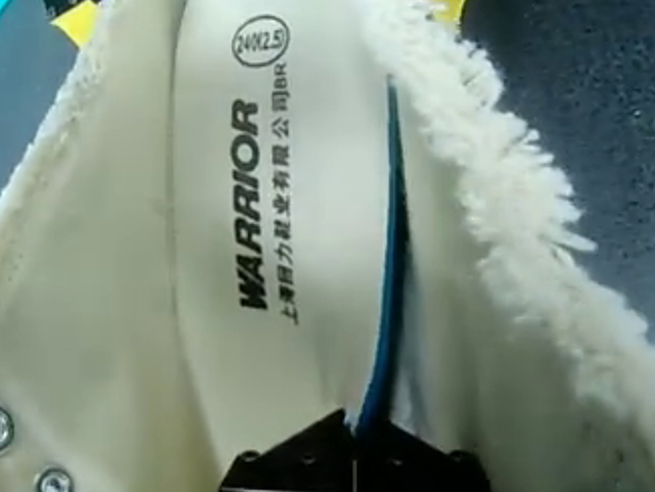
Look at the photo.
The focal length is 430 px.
> From where this photo was taken, how far away is the insole at (271, 172) (metres)? Digits only.
0.089
> What's the distance from my viewpoint to the point at (383, 323) (metres)? Digits only.
0.087
> Report the depth value at the point at (125, 75). Measure in metres. Digits only.
0.080
